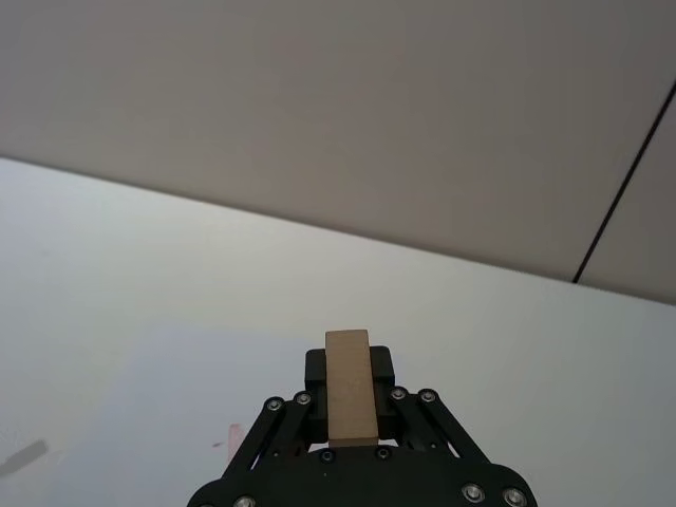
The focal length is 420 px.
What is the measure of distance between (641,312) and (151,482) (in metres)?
0.424

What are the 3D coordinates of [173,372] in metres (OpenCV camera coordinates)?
(-0.123, 0.090, 0.313)

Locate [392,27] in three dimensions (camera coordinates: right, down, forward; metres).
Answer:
(0.045, -0.180, 0.329)

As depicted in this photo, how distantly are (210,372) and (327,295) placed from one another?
123 mm

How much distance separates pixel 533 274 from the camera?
420 mm

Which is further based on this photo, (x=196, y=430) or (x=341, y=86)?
(x=341, y=86)

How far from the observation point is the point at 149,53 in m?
0.404

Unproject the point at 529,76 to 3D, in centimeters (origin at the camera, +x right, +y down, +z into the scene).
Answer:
(15.0, -13.8, 32.0)

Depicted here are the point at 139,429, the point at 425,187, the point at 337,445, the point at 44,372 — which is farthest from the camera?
the point at 425,187

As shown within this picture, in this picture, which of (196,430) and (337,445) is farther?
(196,430)

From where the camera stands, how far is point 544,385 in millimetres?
320

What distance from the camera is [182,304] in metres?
0.367

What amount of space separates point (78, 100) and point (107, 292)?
0.782 feet

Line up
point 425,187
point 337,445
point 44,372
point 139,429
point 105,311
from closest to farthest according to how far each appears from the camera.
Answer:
point 337,445
point 139,429
point 44,372
point 105,311
point 425,187

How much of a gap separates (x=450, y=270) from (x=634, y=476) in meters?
0.211

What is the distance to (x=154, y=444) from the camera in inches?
10.60

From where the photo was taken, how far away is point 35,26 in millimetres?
423

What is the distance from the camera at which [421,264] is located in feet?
1.382

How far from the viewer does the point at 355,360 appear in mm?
160

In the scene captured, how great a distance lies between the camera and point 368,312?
371mm

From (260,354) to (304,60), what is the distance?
254 mm

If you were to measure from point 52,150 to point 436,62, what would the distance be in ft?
1.551

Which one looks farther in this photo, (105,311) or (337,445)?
(105,311)
